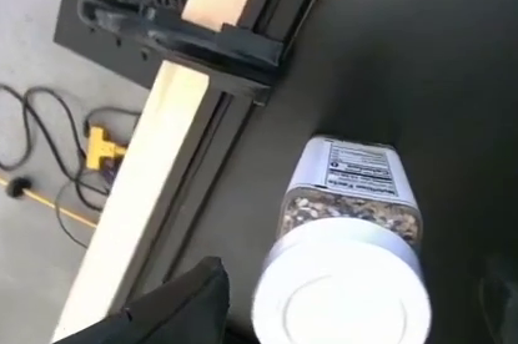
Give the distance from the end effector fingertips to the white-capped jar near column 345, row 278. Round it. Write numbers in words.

Two centimetres

